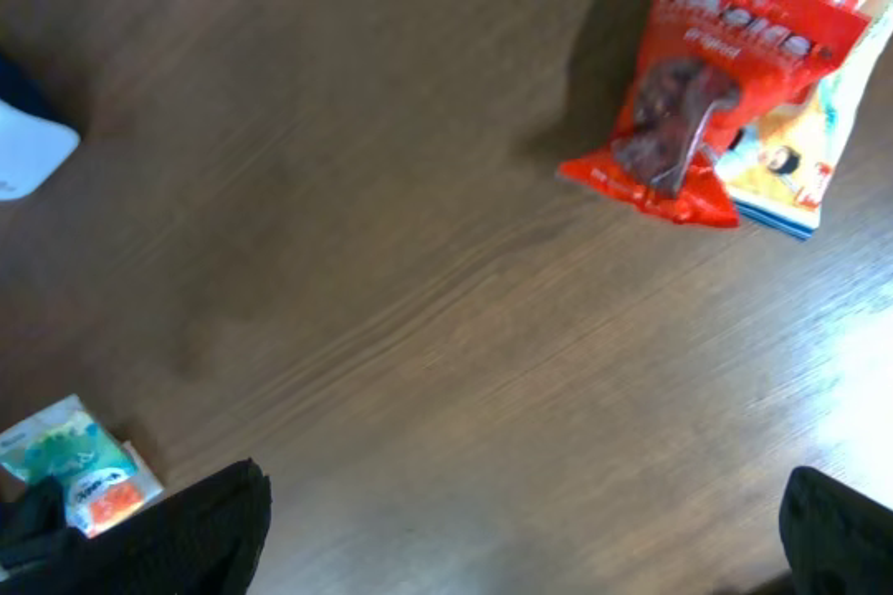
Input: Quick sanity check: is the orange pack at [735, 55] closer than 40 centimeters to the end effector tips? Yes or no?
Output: yes
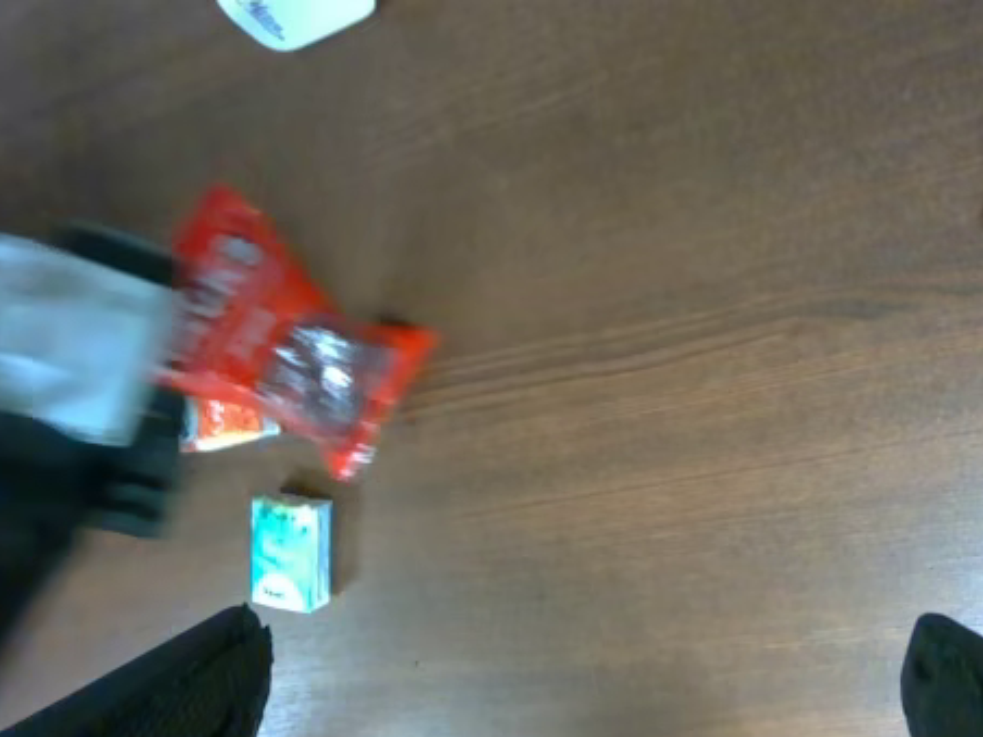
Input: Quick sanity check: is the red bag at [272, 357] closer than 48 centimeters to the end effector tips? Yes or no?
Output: yes
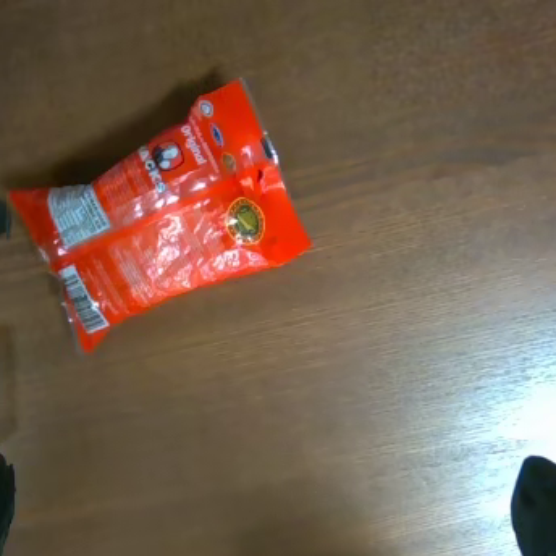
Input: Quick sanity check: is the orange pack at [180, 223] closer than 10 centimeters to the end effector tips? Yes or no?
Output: no
